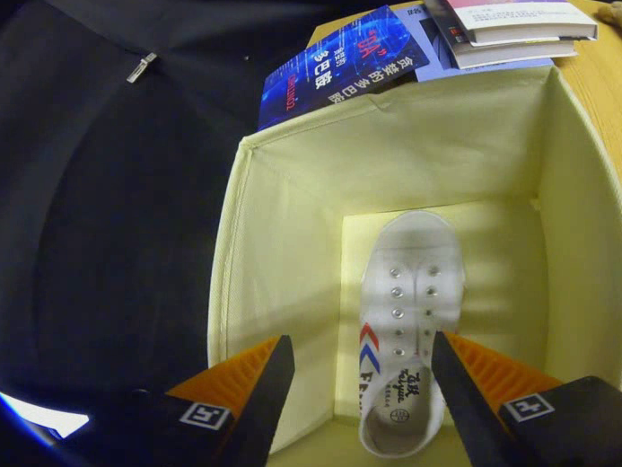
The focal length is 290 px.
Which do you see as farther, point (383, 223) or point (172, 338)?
point (172, 338)

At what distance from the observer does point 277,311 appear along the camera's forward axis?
0.210 metres

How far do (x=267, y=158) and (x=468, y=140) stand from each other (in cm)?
13.6

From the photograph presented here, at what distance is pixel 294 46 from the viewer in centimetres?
69.4

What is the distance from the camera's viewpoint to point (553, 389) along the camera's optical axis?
5.7 centimetres

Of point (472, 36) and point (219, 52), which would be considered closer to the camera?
point (472, 36)

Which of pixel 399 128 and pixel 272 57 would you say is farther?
pixel 272 57

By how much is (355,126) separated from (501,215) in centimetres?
16.8

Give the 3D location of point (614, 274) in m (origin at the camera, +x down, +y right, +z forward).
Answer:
(0.020, 0.114, 0.066)

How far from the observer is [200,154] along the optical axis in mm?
728

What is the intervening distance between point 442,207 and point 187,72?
32.07 inches

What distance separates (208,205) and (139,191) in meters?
0.193

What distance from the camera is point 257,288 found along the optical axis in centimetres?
19.2

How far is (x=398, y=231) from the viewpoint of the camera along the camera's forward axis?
0.790 feet

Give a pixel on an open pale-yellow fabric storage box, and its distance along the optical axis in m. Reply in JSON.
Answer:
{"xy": [283, 248], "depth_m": 0.220}

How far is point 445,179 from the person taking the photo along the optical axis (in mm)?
207

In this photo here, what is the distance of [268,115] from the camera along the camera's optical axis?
1.400ft

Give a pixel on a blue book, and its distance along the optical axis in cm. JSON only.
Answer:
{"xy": [341, 64], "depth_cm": 33.7}

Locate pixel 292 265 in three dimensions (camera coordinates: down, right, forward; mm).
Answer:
(29, -15, 230)
